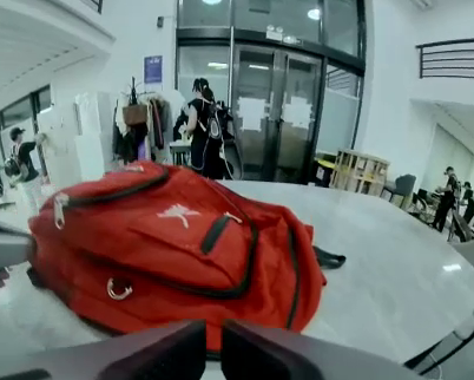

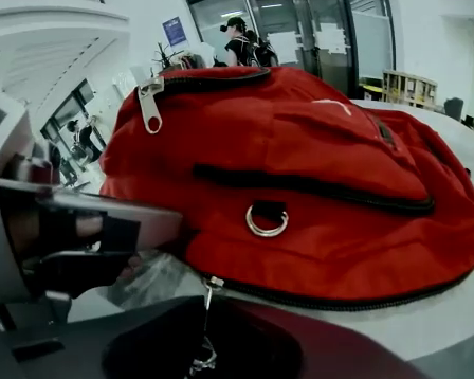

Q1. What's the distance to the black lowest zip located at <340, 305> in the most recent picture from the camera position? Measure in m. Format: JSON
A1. {"value_m": 0.08}

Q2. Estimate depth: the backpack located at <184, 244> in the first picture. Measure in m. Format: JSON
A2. {"value_m": 0.19}

